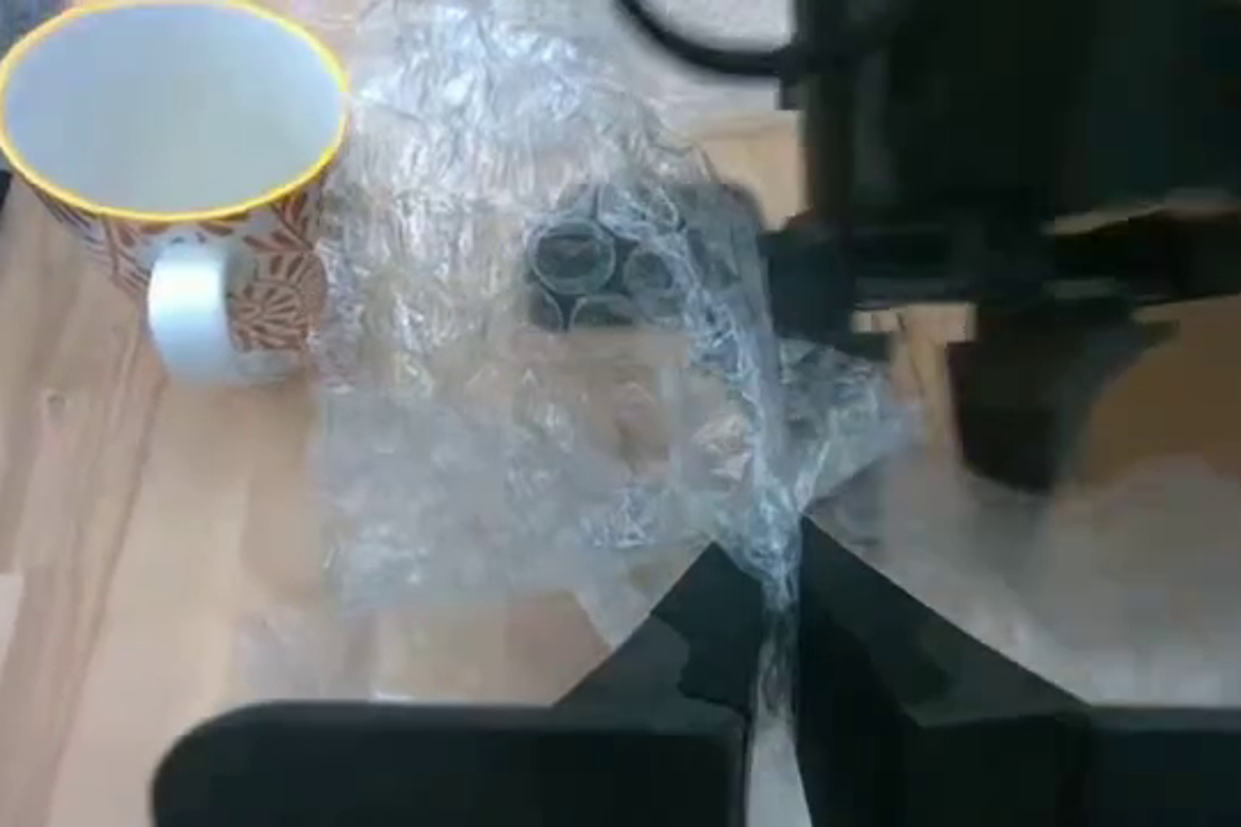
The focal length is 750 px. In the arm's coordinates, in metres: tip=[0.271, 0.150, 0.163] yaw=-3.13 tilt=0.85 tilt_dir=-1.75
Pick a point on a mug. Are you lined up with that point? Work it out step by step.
Mug: at (168, 99)
Going straight down, the gripper lands at: (619, 688)
Error right in the image ≈ -0.144 m
Error up in the image ≈ 0.140 m
Image right, in the arm's axes = (cos(yaw), sin(yaw)) = (cos(-3.13), sin(-3.13)) = (-1.000, -0.012)
Image up, in the arm's axes = (-sin(yaw), cos(yaw)) = (0.012, -1.000)
Move = error right × image right + error up × image up = -0.144 × (-1.000, -0.012) + 0.140 × (0.012, -1.000) = (0.146, -0.138) m
New position = tip + move = (0.271, 0.150) + (0.146, -0.138) = (0.417, 0.012) m
Distance to move = √(0.146² + (-0.138)²) = 0.201 m
Lined up (within 0.02 m)? 0.201 ≥ 0.02, so no
